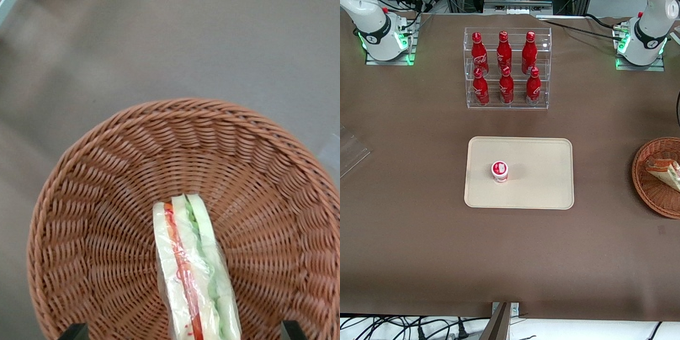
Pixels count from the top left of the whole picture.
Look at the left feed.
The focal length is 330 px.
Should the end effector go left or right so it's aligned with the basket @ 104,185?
left
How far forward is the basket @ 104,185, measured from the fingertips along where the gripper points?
7.0 in
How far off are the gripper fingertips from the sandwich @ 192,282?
3.3 in
